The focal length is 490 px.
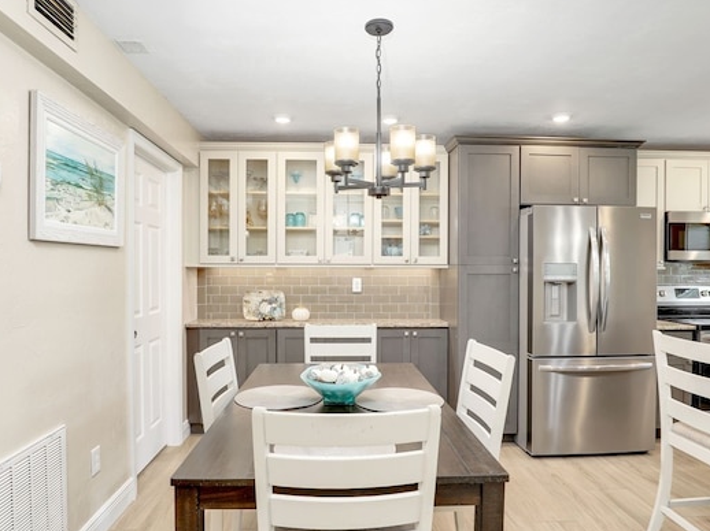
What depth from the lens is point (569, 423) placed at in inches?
142

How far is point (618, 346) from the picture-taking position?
12.0 feet

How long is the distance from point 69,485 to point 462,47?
2779 millimetres

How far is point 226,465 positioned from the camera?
1.42 meters

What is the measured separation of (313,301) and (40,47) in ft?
9.77

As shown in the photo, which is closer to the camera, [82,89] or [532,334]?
[82,89]

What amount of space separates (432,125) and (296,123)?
3.41 feet

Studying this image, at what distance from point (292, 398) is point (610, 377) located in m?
2.70

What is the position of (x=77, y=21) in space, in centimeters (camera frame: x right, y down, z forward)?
(-118, -104, 207)

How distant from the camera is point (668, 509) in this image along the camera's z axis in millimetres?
2390

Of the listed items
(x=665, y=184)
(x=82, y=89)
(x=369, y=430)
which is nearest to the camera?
(x=369, y=430)

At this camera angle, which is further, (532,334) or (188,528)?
(532,334)

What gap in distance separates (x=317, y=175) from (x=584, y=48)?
2238 mm

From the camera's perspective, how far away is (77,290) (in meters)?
2.24

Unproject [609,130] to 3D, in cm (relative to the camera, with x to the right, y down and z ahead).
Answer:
(202, -107, 395)

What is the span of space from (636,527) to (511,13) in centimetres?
266

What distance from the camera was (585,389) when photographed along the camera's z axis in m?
3.62

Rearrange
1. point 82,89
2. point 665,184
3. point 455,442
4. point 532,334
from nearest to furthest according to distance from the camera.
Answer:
point 455,442 < point 82,89 < point 532,334 < point 665,184

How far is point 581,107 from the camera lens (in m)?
3.39

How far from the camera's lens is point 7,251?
5.71 feet

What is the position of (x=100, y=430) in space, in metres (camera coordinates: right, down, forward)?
(-1.31, 0.85, 2.46)

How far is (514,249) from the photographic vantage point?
153 inches
